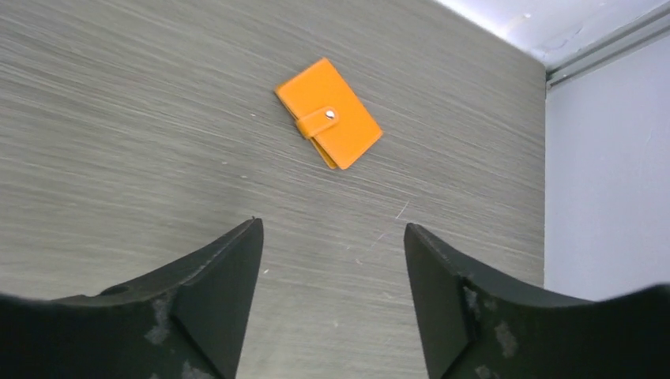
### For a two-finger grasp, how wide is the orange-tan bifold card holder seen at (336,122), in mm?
Around 105 mm across.

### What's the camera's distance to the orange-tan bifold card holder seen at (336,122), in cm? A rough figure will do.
Maybe 36 cm.

